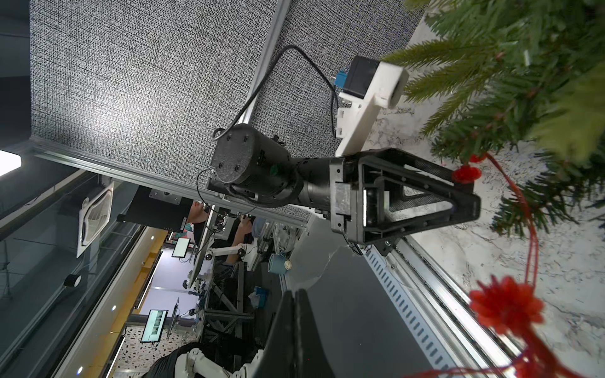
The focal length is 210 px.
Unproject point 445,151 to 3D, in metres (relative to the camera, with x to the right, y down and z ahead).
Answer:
(0.111, -0.022, 0.155)

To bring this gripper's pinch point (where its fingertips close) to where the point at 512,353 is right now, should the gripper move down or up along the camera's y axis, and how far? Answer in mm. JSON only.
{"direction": "down", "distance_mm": 164}

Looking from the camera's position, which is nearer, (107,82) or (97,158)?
(107,82)

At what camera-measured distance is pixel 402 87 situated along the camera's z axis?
18.1 centimetres

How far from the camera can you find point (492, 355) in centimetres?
30.3

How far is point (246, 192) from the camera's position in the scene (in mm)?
207

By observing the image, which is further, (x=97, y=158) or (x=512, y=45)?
(x=97, y=158)

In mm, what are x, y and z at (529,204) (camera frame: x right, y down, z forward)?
(181, 15, 163)

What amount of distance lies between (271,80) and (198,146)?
12.70 inches

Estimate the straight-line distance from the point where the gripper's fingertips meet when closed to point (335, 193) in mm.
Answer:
109

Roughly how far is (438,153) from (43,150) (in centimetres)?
95.1

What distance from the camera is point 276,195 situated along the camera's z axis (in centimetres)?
22.1

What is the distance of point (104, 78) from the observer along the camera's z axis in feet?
1.950

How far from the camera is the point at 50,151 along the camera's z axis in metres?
0.615

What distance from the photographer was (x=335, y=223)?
19.3 cm

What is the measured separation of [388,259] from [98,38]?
2.997 feet

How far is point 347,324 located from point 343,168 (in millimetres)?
535

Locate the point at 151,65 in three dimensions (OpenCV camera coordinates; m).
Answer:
(-0.411, -0.317, 0.607)

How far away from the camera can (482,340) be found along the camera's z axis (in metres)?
0.316

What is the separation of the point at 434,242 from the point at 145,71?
0.843m

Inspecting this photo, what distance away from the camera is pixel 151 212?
32.74 inches

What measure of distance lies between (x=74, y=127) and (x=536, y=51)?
3.077ft

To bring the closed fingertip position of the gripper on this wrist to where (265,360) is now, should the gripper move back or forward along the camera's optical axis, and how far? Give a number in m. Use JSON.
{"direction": "back", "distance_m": 0.039}

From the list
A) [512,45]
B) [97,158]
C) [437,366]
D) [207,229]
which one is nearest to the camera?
[437,366]

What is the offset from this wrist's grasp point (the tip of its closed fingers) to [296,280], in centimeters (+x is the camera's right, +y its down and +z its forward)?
(0.8, 32.2, 77.3)

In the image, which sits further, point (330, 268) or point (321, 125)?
point (321, 125)

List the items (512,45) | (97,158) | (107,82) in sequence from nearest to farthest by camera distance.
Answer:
1. (512,45)
2. (107,82)
3. (97,158)
